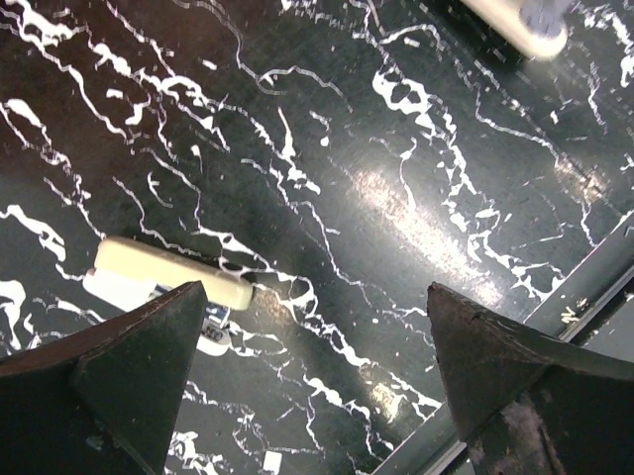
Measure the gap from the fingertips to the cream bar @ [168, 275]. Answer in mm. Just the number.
135
